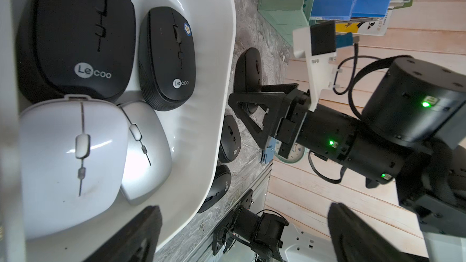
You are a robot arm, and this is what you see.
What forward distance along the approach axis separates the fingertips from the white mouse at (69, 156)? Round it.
around 2 cm
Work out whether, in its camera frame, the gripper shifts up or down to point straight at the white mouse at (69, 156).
up
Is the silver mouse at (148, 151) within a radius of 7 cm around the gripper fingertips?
no
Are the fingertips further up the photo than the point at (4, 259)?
yes
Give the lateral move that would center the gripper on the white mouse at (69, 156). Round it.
10 cm left
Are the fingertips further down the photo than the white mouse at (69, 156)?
yes
